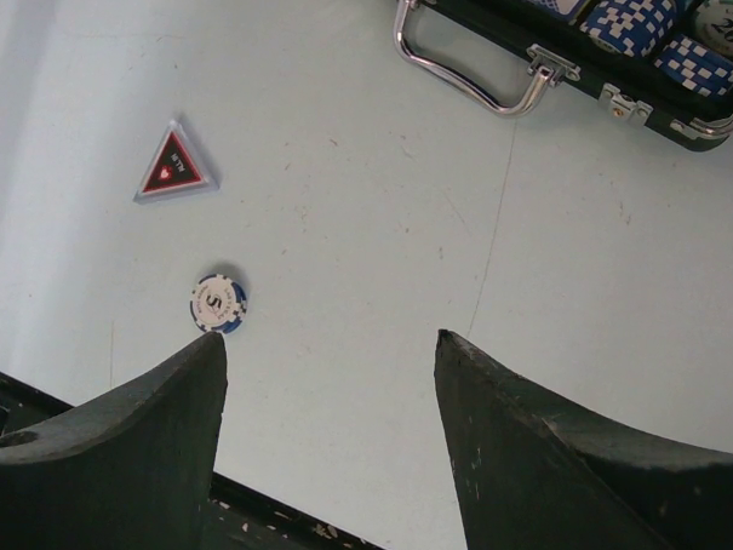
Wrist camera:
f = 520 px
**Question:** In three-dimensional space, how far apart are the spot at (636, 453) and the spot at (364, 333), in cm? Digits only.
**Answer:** 27.6

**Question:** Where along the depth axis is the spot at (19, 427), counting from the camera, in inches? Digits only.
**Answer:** 15.5

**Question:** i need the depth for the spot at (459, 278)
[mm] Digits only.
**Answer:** 328

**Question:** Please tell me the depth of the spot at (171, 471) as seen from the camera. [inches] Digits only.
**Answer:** 3.6

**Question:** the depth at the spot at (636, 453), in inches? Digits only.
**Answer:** 2.6

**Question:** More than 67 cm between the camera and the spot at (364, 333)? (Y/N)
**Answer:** N

